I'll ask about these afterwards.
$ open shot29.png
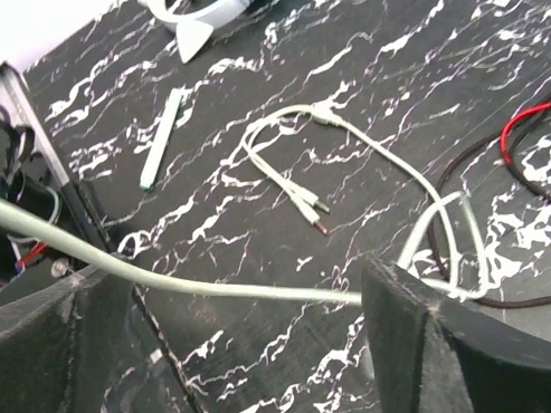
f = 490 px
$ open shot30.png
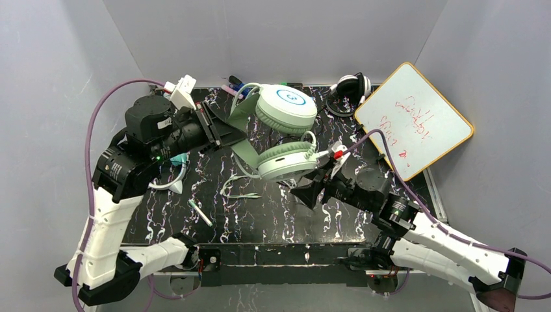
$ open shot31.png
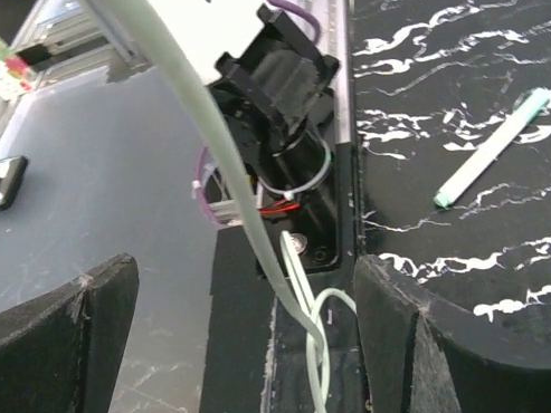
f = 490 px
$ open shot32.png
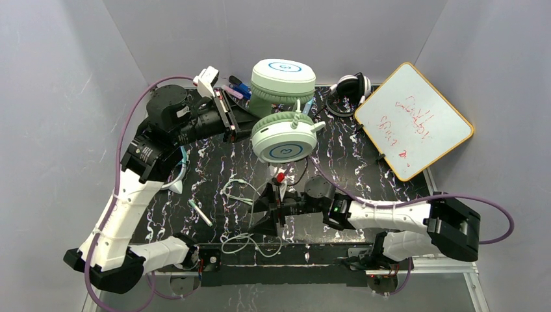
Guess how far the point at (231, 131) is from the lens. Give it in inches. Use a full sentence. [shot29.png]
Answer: From where the picture was taken, the point at (231, 131) is about 19.6 inches away.
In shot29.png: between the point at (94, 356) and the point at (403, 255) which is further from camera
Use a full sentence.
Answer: For the point at (94, 356) versus the point at (403, 255), the deeper object is the point at (403, 255).
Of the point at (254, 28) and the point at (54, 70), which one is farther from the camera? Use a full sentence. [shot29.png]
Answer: Between the point at (54, 70) and the point at (254, 28), the object deeper in the scene is the point at (54, 70).
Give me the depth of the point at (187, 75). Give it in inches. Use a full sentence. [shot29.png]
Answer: The distance between the lens and the point at (187, 75) is 22.1 inches.
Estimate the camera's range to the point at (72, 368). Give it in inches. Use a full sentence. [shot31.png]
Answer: The distance from the camera to the point at (72, 368) comes out to 3.9 inches.
